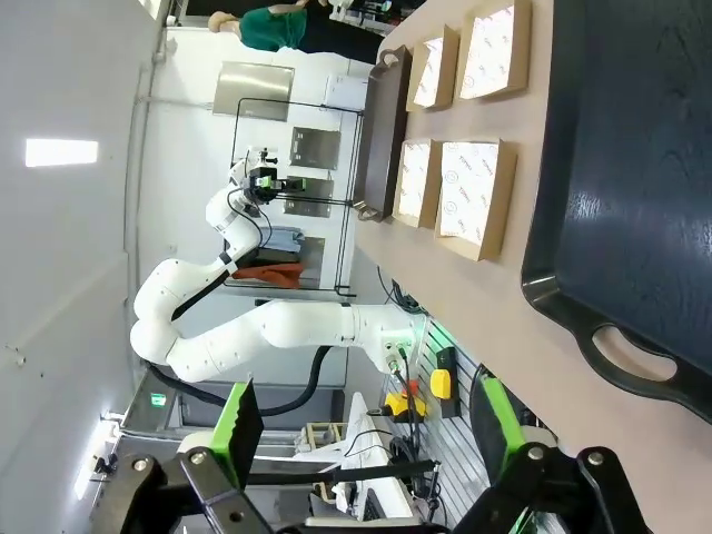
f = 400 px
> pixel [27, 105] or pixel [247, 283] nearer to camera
Pixel [27, 105].
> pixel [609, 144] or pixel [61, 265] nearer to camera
Pixel [609, 144].
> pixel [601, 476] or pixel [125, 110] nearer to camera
Pixel [601, 476].
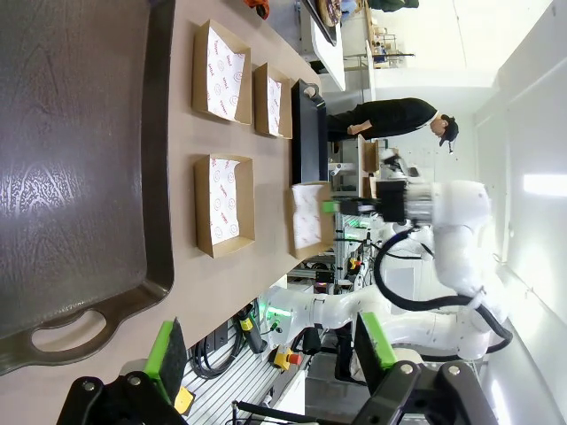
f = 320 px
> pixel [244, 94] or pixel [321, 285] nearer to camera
Pixel [244, 94].
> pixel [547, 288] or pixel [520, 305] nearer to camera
Pixel [547, 288].
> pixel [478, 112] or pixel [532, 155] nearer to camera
Pixel [532, 155].
